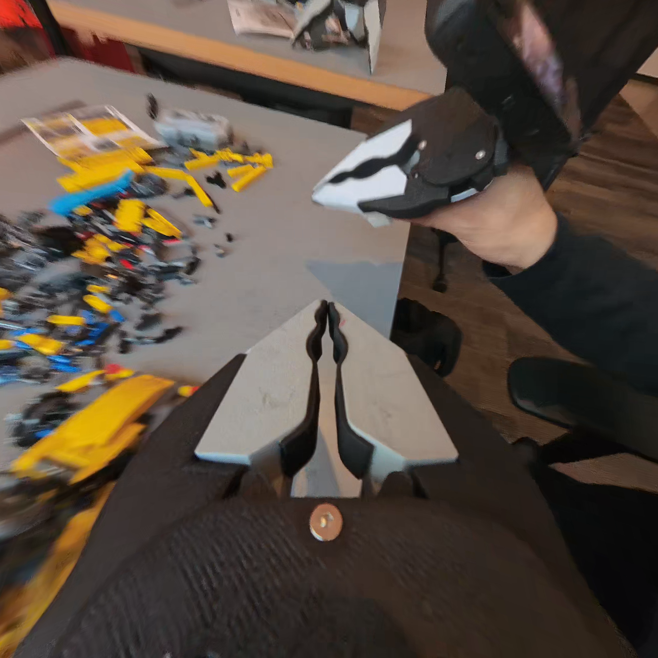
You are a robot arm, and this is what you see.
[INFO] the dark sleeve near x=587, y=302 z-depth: 24 cm
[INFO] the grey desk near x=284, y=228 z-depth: 36 cm
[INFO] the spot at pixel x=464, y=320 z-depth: 120 cm
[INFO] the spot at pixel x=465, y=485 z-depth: 6 cm
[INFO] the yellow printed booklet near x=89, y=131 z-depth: 43 cm
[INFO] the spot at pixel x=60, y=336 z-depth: 24 cm
